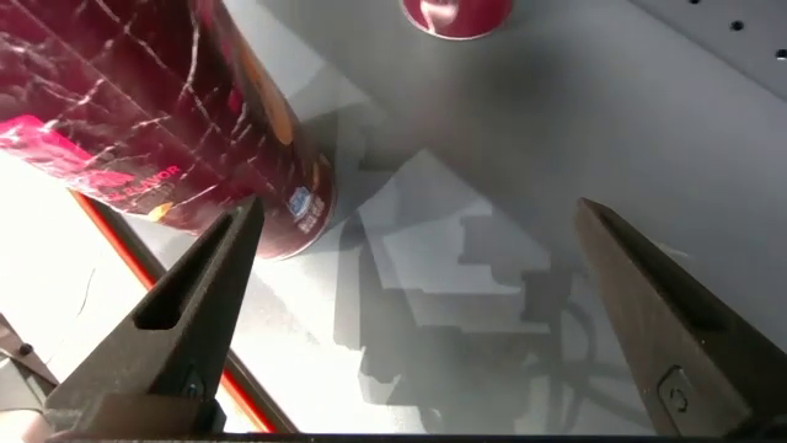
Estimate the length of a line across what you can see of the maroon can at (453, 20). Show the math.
Real size ≈ 5.5 cm
Endpoints: (410, 20), (503, 20)
Apparent size = 503 − 410 = 93 px
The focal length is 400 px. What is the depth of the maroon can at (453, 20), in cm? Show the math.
Distance = focal length × real size ÷ apparent size = 400 × 5.5 ÷ 93 = 23.7 cm
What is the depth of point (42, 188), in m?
0.241
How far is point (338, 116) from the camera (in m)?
0.237
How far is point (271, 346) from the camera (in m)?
0.201
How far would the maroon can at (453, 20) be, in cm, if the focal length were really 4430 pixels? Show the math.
Distance = focal length × real size ÷ apparent size = 4430 × 5.5 ÷ 93 = 262.0 cm
